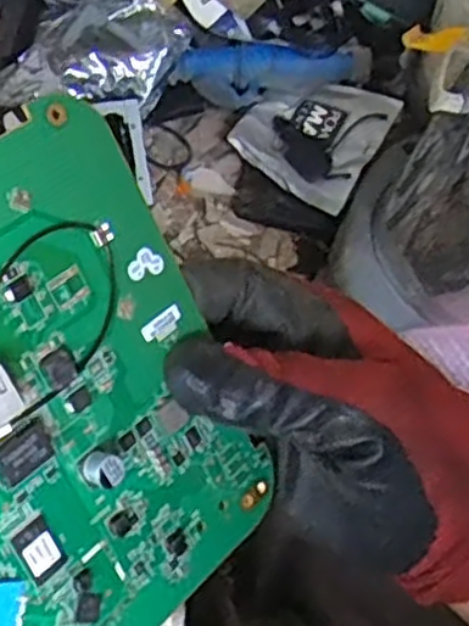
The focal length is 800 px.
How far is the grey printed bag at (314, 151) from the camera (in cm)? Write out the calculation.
Edge pixels: (373, 92), (304, 204)
Actual size ≈ 19.0 cm
Size in the image = √((373 − 304)² + (204 − 92)²) = 132 px
Depth = focal length × actual size / size in the image = 800 × 19.0 / 132 = 115.2 cm
